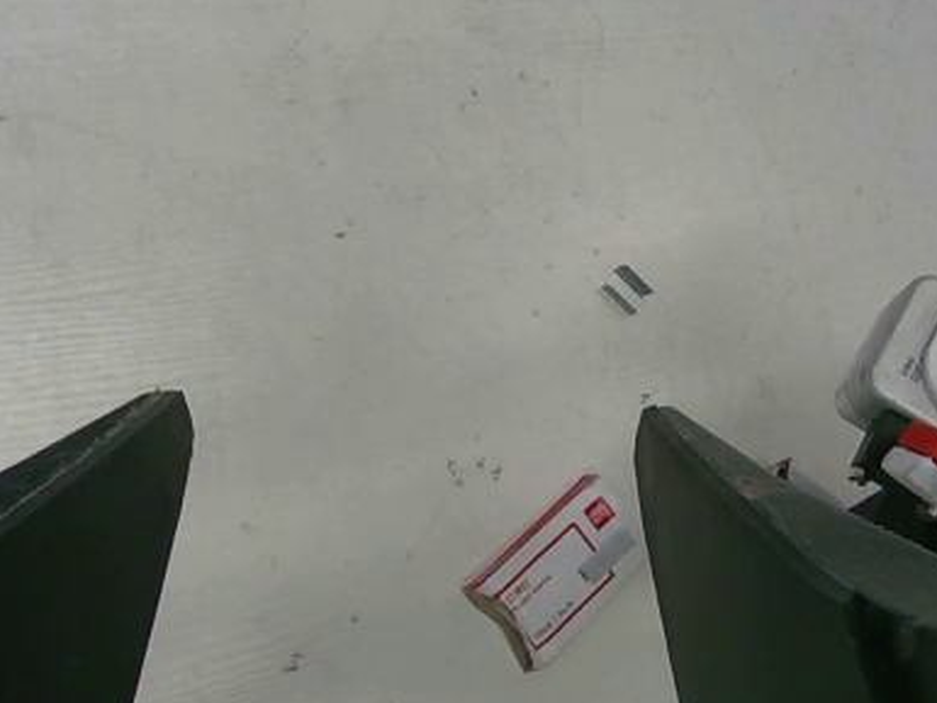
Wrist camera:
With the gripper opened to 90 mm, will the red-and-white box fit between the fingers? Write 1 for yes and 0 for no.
1
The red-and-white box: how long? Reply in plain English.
Probably 62 mm.
